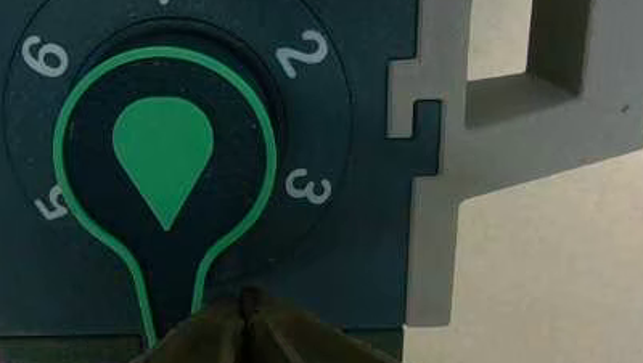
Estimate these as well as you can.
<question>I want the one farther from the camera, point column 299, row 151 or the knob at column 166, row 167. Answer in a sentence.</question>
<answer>Of point column 299, row 151 and the knob at column 166, row 167, the more distant from the viewpoint is point column 299, row 151.</answer>
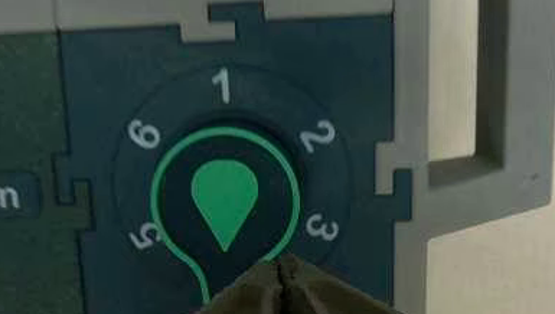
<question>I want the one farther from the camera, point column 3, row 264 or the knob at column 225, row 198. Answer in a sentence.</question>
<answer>Of point column 3, row 264 and the knob at column 225, row 198, the more distant from the viewpoint is point column 3, row 264.</answer>
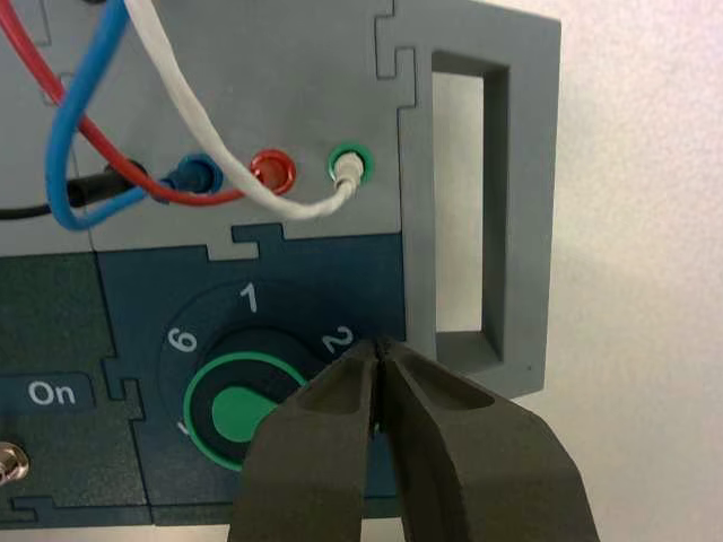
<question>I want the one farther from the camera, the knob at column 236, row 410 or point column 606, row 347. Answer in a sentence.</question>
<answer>Of the knob at column 236, row 410 and point column 606, row 347, the more distant from the viewpoint is point column 606, row 347.</answer>
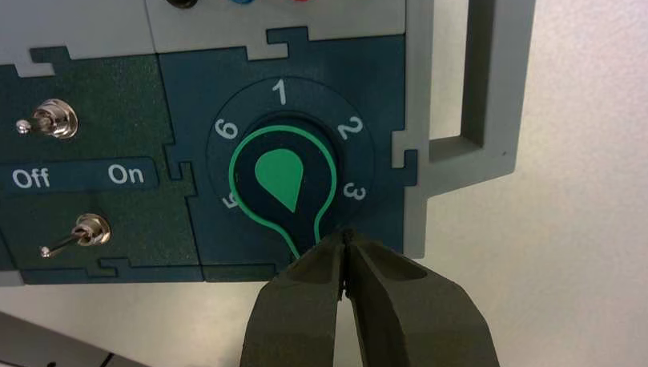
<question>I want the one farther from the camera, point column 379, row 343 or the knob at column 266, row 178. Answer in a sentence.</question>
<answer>Of point column 379, row 343 and the knob at column 266, row 178, the more distant from the viewpoint is the knob at column 266, row 178.</answer>
